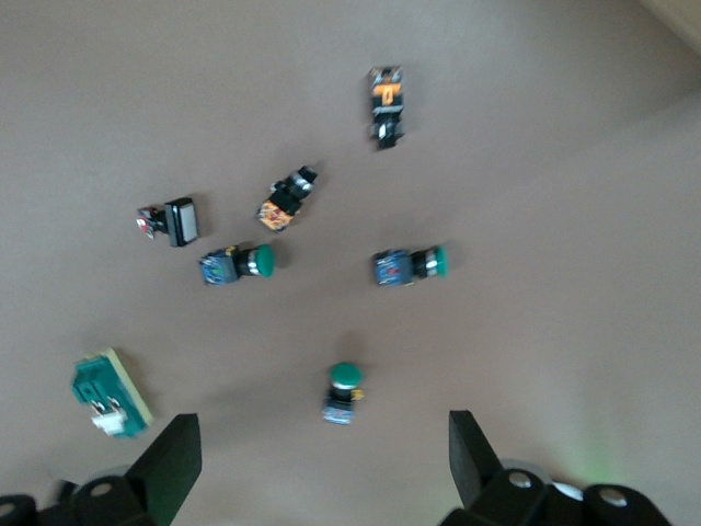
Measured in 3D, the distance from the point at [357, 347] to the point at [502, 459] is 27.8 centimetres.
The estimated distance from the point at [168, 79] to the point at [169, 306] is 26.5 centimetres.
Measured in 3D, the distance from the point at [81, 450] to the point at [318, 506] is 36.1 centimetres.
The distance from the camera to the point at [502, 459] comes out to 60.5 centimetres.
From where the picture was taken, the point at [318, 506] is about 64.7 centimetres away.
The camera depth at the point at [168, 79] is 43.7 centimetres.
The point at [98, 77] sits 43.8 centimetres from the camera.
